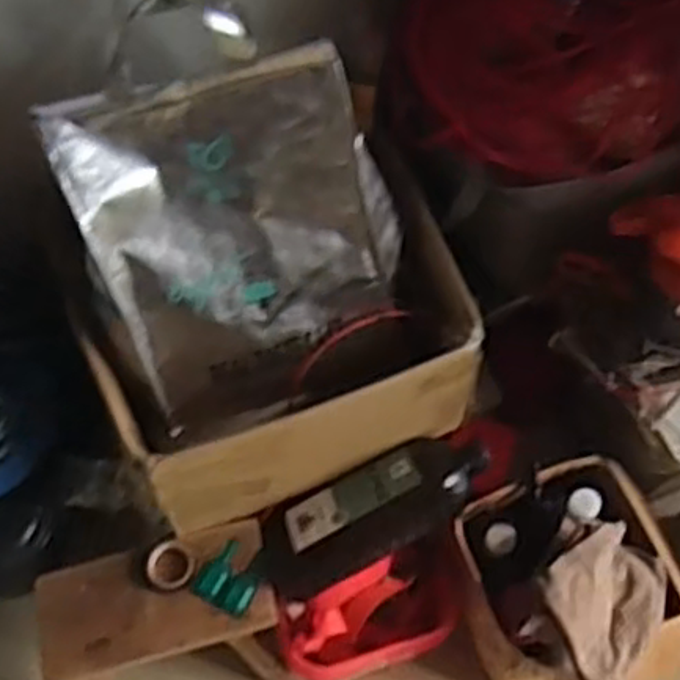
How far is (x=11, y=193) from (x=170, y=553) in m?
0.433

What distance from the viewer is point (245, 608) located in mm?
1083

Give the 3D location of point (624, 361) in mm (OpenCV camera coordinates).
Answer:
(316, 23, 1091)

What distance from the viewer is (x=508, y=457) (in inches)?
46.79

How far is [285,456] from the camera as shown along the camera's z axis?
102.6cm

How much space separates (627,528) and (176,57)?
27.39 inches

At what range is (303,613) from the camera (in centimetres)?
112.4

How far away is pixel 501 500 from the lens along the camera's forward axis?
1.125 meters

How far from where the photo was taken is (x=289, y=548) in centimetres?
108.3

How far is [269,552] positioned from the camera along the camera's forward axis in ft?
3.570

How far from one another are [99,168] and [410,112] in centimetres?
37.1

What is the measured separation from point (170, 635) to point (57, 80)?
1.994ft

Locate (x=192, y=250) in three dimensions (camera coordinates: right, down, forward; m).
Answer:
(-0.149, -0.091, 0.969)

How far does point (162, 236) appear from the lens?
3.133 ft

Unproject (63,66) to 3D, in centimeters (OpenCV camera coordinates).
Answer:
(-28.9, -28.5, 98.3)

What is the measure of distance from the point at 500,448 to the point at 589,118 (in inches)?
16.60

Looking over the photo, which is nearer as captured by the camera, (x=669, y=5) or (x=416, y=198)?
(x=669, y=5)

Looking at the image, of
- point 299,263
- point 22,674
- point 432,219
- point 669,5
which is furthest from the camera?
point 22,674

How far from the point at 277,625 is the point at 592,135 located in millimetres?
628

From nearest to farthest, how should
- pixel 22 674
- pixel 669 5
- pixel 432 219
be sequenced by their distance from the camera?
1. pixel 669 5
2. pixel 432 219
3. pixel 22 674

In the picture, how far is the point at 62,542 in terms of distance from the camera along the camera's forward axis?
1.198 m

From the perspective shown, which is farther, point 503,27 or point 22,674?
point 22,674

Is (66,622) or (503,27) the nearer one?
(503,27)
